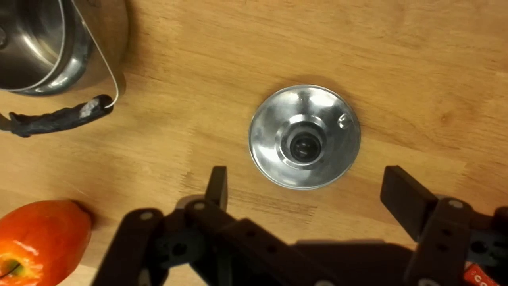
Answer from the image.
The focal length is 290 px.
In this image, is the lid narrower than 2 inches?
No.
How far off is the lid at (303, 136) from the handle at (60, 118) (inches)? Roughly is fine.
7 inches.
